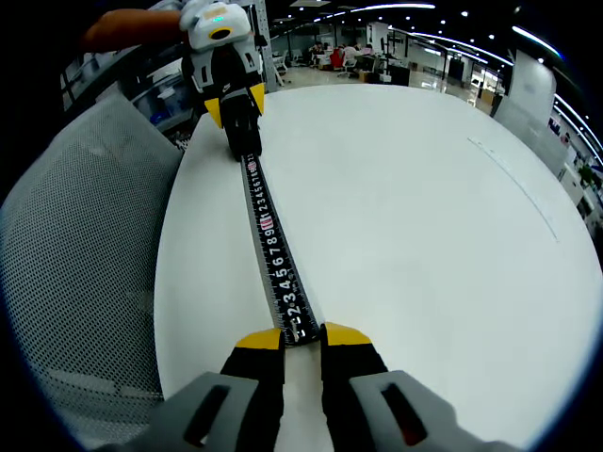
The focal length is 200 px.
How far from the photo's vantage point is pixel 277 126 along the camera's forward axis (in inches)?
12.58

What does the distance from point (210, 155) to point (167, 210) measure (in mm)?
123

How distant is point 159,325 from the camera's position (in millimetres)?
127

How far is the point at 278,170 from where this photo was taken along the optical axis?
0.764 ft

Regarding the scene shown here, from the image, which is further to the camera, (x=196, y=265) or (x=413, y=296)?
(x=196, y=265)

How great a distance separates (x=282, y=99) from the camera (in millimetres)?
441

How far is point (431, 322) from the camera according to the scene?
116mm

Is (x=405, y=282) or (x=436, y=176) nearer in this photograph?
(x=405, y=282)

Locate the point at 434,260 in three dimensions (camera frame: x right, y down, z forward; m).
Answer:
(0.113, 0.024, 0.145)

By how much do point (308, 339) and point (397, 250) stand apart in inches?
4.00

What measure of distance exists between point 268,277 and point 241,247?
0.044 meters

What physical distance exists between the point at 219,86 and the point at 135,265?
0.253 metres

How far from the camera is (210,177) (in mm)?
244

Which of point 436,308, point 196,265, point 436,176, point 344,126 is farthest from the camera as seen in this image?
point 344,126

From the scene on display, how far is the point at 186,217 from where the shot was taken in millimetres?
203

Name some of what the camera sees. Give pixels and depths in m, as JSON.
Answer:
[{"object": "blade", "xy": [271, 250], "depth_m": 0.159}]

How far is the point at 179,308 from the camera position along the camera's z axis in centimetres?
13.7

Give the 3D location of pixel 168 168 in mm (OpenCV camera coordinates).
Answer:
(-247, -117, 284)
